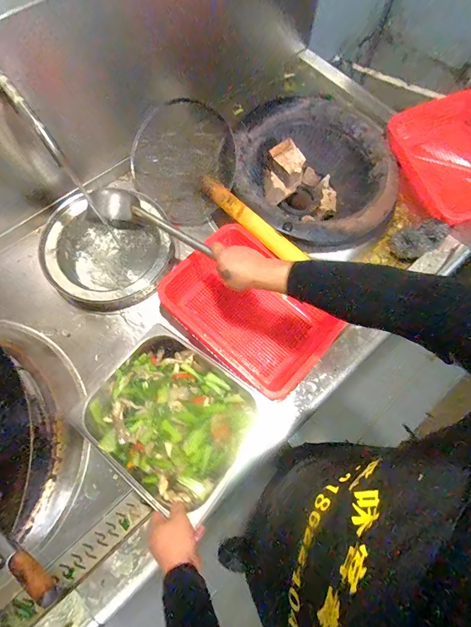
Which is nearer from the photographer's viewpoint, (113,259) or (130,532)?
(130,532)

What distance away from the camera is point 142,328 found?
0.76 metres

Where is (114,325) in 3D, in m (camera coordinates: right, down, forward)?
(-0.287, 0.029, 0.760)

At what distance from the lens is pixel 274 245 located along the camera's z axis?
2.332 ft

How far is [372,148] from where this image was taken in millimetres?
863

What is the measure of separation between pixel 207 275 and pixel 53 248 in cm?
38.4

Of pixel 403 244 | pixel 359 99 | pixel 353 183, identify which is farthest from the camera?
pixel 359 99

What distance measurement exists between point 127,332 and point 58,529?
41.0cm

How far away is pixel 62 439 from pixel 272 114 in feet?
3.21

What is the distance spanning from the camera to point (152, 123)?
853 millimetres

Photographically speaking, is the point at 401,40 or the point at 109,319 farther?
the point at 401,40

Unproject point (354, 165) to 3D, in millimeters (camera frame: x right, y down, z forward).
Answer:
(330, -412, 905)

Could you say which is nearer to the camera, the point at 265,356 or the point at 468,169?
the point at 265,356

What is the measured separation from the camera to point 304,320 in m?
0.77

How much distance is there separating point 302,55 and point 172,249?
83.3 centimetres

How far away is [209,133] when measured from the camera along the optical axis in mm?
842

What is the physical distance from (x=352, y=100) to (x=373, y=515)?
1191 mm

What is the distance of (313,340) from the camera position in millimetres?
758

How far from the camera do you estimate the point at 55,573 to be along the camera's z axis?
59.6 centimetres

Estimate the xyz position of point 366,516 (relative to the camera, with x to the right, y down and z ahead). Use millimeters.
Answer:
(118, 183, 288)

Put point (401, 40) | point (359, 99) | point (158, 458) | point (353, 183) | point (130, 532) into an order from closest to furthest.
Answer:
1. point (158, 458)
2. point (130, 532)
3. point (353, 183)
4. point (359, 99)
5. point (401, 40)

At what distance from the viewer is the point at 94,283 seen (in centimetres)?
74.7

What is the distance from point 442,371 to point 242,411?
30.90 inches
